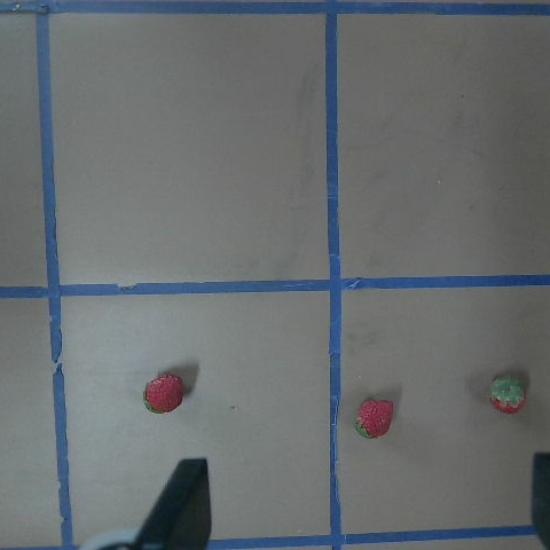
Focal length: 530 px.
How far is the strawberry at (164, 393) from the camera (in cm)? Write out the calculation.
Real size ≈ 3.1 cm
Opposite edges: (144, 393), (182, 393)
Apparent size = 182 - 144 = 38 px
Depth = focal length * real size / apparent size = 530 * 3.1 / 38 = 43.2 cm
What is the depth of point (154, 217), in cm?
45.8
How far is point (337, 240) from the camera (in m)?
0.469
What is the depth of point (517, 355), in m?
0.489
